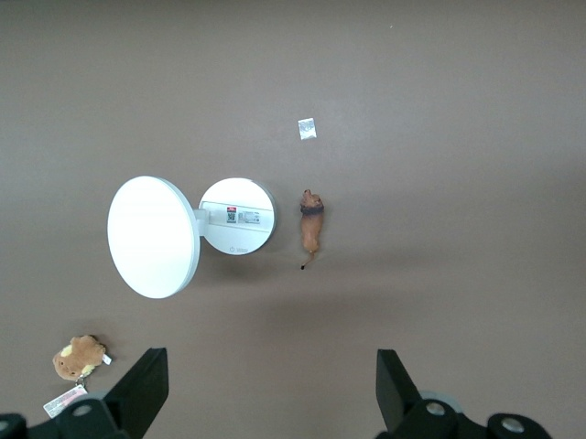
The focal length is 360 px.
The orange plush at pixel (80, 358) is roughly eight centimetres across.
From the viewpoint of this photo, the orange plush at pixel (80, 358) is fifty-eight centimetres away.
